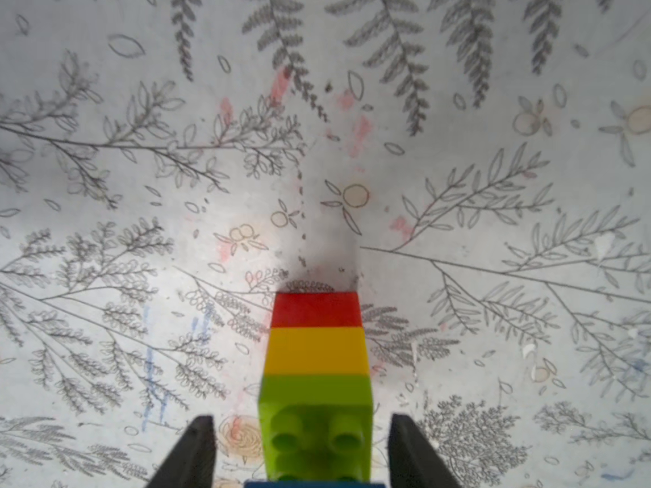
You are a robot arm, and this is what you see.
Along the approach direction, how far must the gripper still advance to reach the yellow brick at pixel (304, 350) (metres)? 0.027
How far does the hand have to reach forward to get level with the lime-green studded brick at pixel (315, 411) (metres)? 0.008
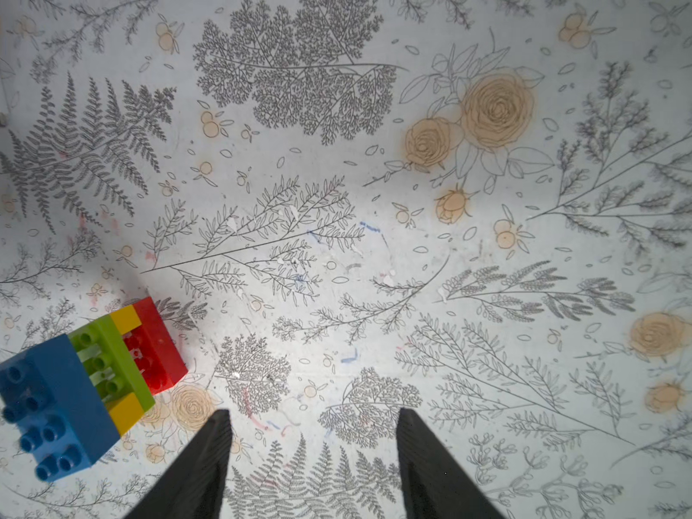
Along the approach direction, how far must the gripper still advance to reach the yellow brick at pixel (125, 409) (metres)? 0.052
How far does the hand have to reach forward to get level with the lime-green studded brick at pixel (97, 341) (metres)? 0.070
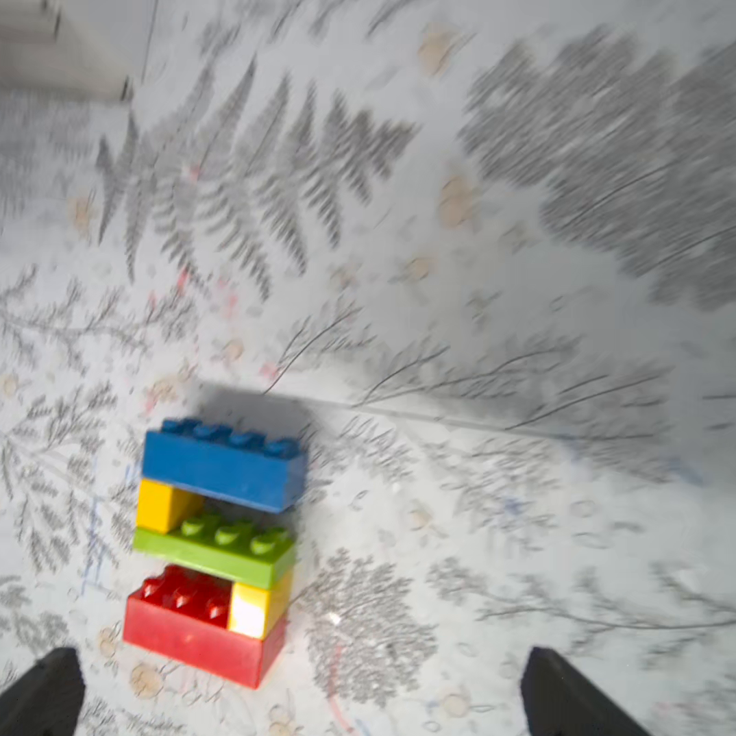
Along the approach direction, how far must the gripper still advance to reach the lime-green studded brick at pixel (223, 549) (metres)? 0.079
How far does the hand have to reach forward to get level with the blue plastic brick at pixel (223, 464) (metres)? 0.091
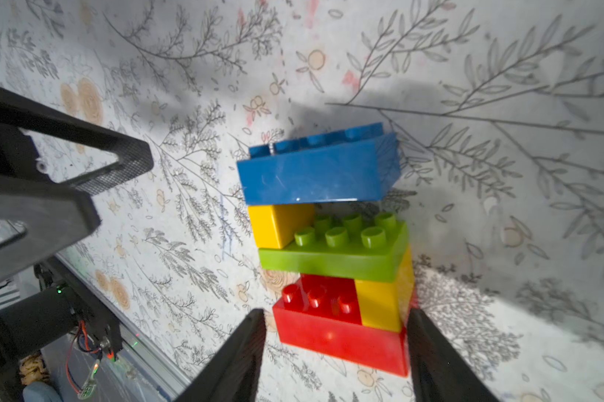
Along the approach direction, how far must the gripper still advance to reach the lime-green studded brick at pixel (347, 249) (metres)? 0.012
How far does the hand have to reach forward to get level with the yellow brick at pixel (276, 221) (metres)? 0.026
